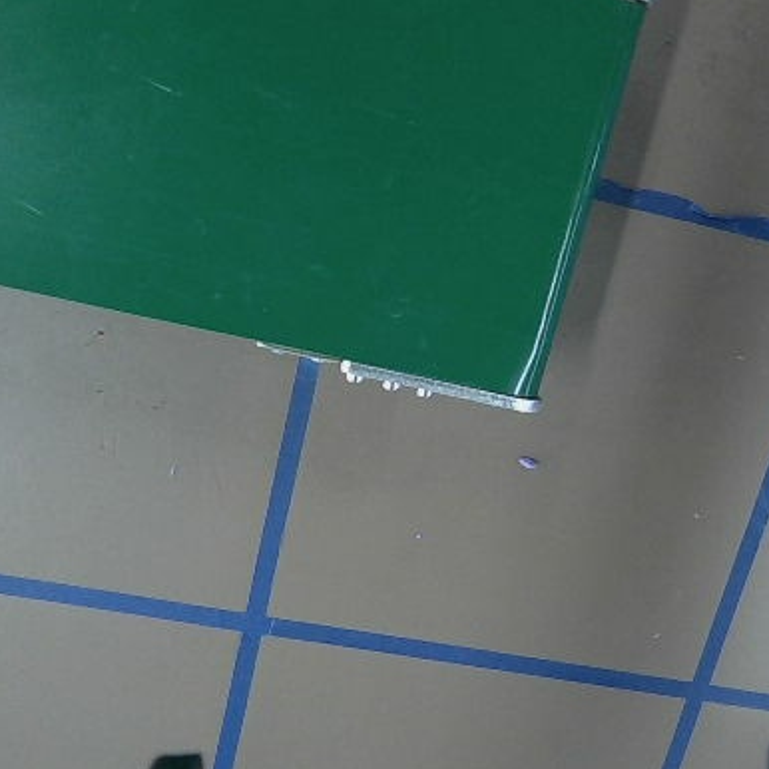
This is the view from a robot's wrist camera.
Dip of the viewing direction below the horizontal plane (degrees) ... 76
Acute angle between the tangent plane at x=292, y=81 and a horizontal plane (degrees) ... 1
